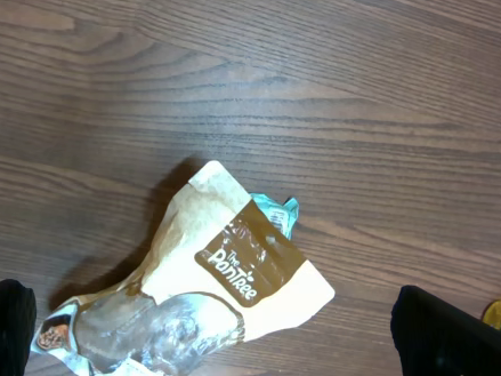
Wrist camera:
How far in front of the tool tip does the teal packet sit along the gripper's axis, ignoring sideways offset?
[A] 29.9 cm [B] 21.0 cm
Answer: B
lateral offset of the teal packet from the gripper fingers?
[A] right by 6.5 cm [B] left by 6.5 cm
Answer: A
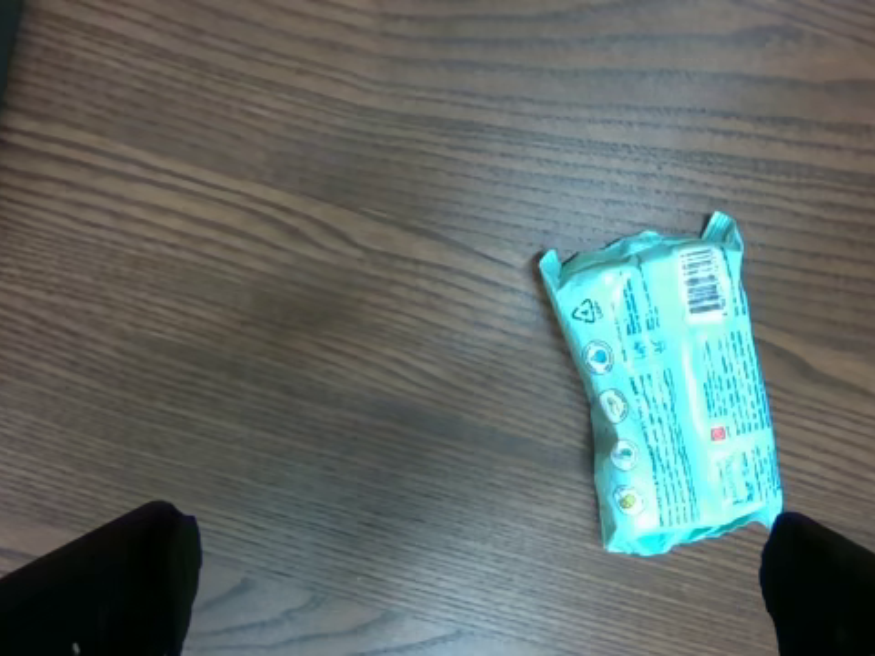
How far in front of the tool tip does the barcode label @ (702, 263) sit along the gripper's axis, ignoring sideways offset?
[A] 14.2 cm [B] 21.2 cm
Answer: A
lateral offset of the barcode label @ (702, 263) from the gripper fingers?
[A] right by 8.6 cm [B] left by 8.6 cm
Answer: A
